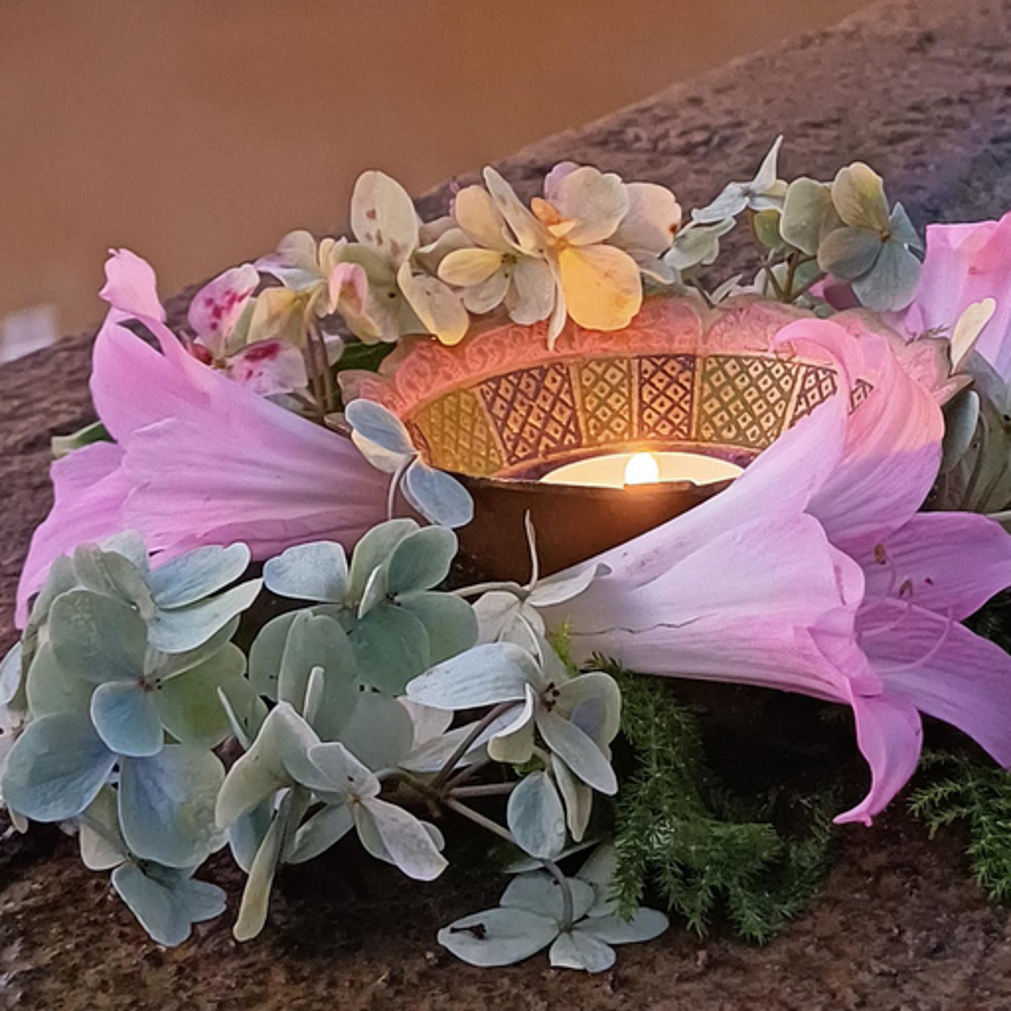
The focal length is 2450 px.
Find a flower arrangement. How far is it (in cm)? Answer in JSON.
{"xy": [715, 585], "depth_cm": 41.5}
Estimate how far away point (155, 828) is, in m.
0.393
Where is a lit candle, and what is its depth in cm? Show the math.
Location: (644, 470)
Opposite edges: (540, 478), (739, 466)
Size in the image = sqrt((739 - 540)**2 + (478 - 466)**2) = 199 px
Real size ~ 4.2 cm
Depth = focal length * real size / size in the image = 2450 * 4.2 / 199 = 51.7 cm
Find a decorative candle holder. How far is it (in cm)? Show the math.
Location: (595, 413)
Opposite edges: (421, 449), (832, 370)
Size in the image = sqrt((832 - 421)**2 + (449 - 370)**2) = 419 px
Real size ~ 8.9 cm
Depth = focal length * real size / size in the image = 2450 * 8.9 / 419 = 52.0 cm
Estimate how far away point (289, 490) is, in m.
0.443
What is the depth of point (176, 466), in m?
0.429
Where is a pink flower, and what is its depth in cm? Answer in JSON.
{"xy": [830, 581], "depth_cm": 40.1}
